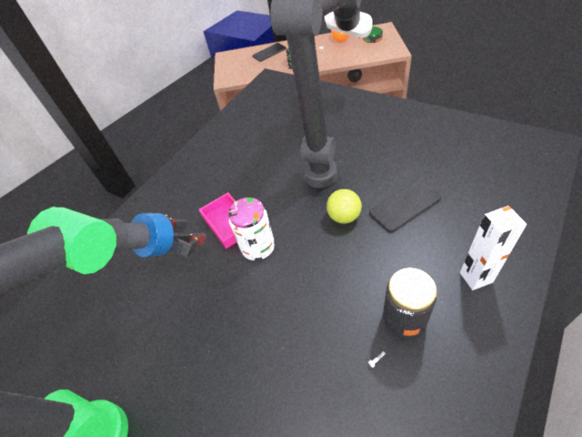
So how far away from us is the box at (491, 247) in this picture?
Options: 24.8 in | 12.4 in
24.8 in
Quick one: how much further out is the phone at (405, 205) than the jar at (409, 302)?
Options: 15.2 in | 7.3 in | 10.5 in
10.5 in
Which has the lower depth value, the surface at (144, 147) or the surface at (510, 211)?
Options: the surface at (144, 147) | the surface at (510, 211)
the surface at (510, 211)
